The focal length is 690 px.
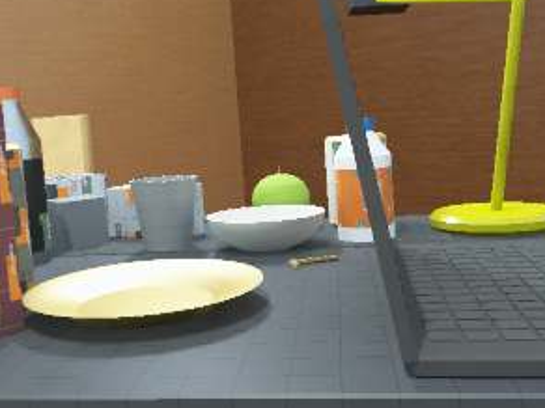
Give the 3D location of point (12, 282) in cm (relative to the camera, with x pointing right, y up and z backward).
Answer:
(-18.4, -5.6, -47.4)

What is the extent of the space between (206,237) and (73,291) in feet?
0.979

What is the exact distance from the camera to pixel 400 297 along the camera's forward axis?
1.169 feet

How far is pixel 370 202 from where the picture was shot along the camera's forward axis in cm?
35.2

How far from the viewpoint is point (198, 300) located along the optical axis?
0.525 meters

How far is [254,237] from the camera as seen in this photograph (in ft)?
2.271

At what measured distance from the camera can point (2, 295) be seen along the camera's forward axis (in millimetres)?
469

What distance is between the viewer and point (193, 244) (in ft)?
2.591

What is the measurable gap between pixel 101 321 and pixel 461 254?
12.07 inches

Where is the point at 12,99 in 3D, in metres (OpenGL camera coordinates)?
(-0.279, 0.112, -0.713)

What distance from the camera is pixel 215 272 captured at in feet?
1.903

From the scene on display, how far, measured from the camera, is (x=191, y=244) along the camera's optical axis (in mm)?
782

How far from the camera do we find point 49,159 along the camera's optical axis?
204.9cm

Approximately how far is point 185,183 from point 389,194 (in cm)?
22.0

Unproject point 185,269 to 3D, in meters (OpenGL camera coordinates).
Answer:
(-0.076, -0.057, -0.599)
